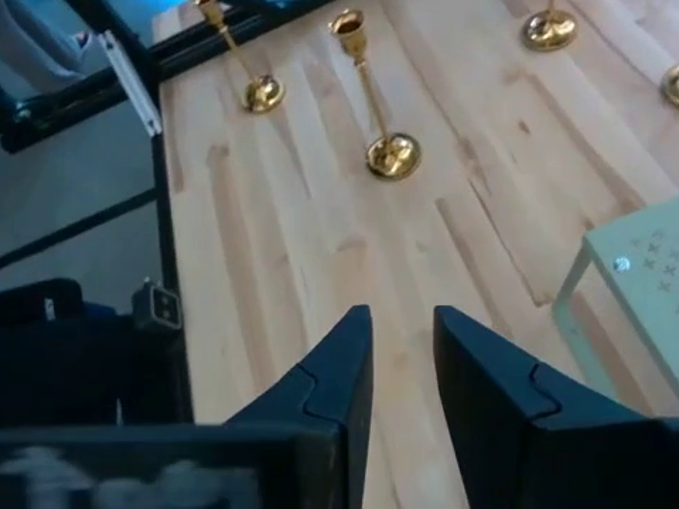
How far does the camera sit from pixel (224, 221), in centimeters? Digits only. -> 59.6
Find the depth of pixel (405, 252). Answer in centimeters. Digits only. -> 49.5
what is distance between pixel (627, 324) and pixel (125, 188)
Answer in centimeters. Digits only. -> 206.6
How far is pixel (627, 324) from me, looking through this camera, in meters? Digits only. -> 0.392
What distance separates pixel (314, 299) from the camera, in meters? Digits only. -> 0.505
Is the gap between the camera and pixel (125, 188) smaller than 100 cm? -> no
